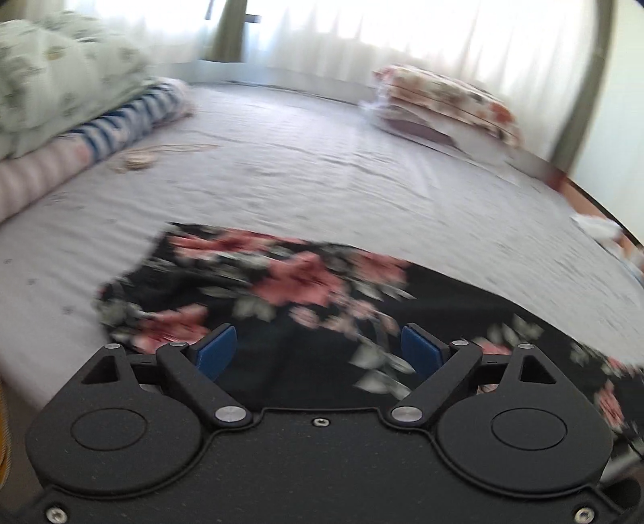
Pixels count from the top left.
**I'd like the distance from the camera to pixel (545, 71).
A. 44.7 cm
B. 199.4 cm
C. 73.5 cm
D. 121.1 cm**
D

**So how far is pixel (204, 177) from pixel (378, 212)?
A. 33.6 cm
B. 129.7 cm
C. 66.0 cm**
A

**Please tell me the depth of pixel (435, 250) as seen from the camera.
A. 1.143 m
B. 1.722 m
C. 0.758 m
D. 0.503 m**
D

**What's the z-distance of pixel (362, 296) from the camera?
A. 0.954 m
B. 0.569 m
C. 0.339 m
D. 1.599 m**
C

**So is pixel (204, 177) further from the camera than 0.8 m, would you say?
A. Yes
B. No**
B

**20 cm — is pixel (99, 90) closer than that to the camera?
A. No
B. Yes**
A

